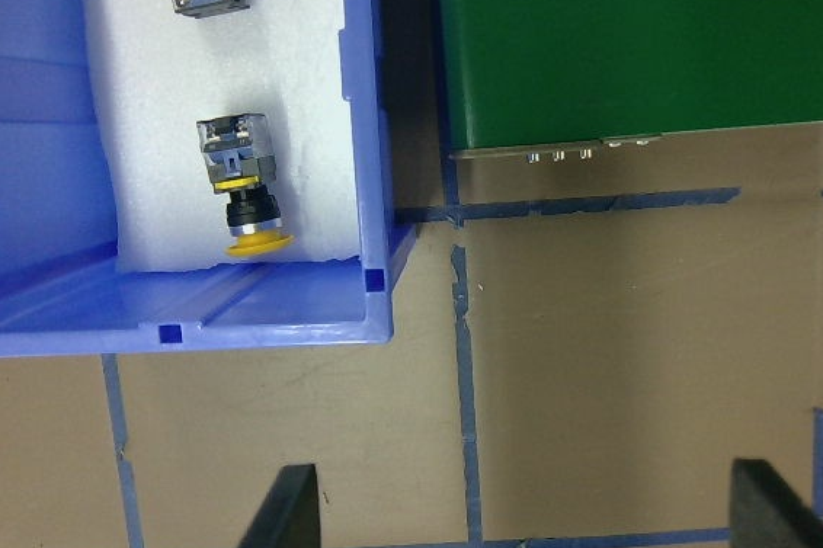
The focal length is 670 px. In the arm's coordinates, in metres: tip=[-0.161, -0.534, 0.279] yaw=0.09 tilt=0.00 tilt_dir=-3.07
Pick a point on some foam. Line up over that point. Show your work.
Foam: at (166, 70)
Where the gripper would land: (489, 275)
Error right in the picture: about -0.187 m
Error up in the picture: about 0.132 m
Picture right, in the arm's axes = (cos(yaw), sin(yaw)) = (cos(0.09), sin(0.09)) = (0.996, 0.090)
Picture up, in the arm's axes = (-sin(yaw), cos(yaw)) = (-0.090, 0.996)
Move = error right * picture right + error up * picture up = -0.187 * (0.996, 0.090) + 0.132 * (-0.090, 0.996) = (-0.198, 0.115) m
Target = tip + move = (-0.161, -0.534) + (-0.198, 0.115) = (-0.359, -0.419) m
Distance to move = sqrt((-0.198)^2 + 0.115^2) = 0.229 m
Lined up before moving (within 0.02 m)? 0.229 >= 0.02, so no
